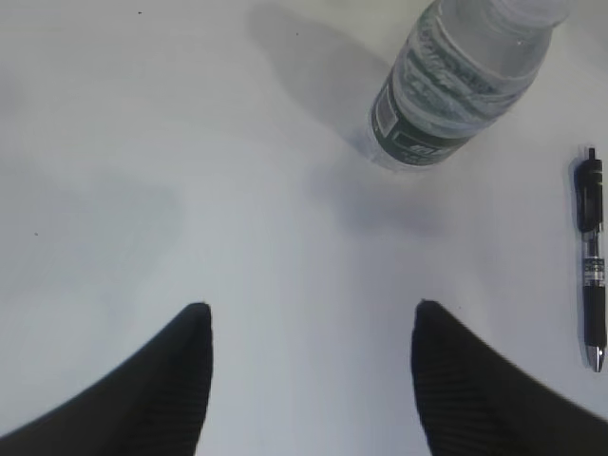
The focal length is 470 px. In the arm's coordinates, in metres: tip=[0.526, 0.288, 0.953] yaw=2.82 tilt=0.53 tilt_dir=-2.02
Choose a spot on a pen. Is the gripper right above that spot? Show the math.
Pen: pixel (587, 175)
Spot straight below the gripper: (287, 308)
Offset right in the picture ≈ 0.192 m
Offset up in the picture ≈ 0.086 m
Picture right, in the arm's axes = (cos(yaw), sin(yaw)) = (cos(2.82), sin(2.82)) = (-0.949, 0.316)
Picture up, in the arm's axes = (-sin(yaw), cos(yaw)) = (-0.316, -0.949)
Move = offset right × picture right + offset up × picture up = 0.192 × (-0.949, 0.316) + 0.086 × (-0.316, -0.949) = (-0.209, -0.021) m
Goal = tip + move = (0.526, 0.288) + (-0.209, -0.021) = (0.317, 0.267) m
Distance to move = √((-0.209)² + (-0.021)²) = 0.210 m
Lined up (within 0.02 m)? 0.210 ≥ 0.02, so no
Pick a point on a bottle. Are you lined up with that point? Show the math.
Bottle: pixel (471, 56)
Spot straight below the gripper: (287, 308)
Offset right in the picture ≈ 0.064 m
Offset up in the picture ≈ 0.100 m
Picture right, in the arm's axes = (cos(yaw), sin(yaw)) = (cos(2.82), sin(2.82)) = (-0.949, 0.316)
Picture up, in the arm's axes = (-sin(yaw), cos(yaw)) = (-0.316, -0.949)
Move = offset right × picture right + offset up × picture up = 0.064 × (-0.949, 0.316) + 0.100 × (-0.316, -0.949) = (-0.092, -0.075) m
Goal = tip + move = (0.526, 0.288) + (-0.092, -0.075) = (0.434, 0.213) m
Distance to move = √((-0.092)² + (-0.075)²) = 0.119 m
Lined up (within 0.02 m)? 0.119 ≥ 0.02, so no
